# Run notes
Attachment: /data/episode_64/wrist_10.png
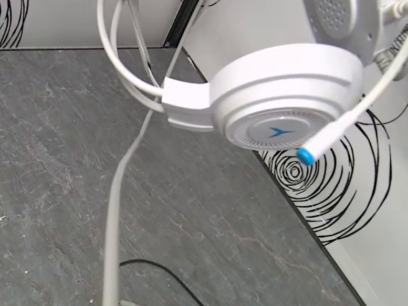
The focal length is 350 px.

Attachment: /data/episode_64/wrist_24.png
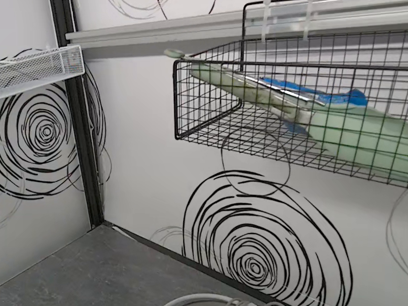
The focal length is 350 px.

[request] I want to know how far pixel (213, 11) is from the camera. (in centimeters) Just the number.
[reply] 59.5
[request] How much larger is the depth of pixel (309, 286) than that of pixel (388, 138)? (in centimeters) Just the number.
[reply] 29.0
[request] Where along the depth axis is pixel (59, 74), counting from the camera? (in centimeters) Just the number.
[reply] 66.9
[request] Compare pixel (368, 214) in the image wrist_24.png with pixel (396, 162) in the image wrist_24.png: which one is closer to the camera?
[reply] pixel (396, 162) in the image wrist_24.png
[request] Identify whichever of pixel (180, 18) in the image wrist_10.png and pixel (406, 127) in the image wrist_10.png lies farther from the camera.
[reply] pixel (180, 18) in the image wrist_10.png
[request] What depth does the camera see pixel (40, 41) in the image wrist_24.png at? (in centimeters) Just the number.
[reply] 72.1
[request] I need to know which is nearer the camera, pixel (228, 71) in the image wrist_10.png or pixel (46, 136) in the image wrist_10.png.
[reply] pixel (228, 71) in the image wrist_10.png
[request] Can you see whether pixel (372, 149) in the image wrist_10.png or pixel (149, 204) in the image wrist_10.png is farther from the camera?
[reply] pixel (372, 149) in the image wrist_10.png
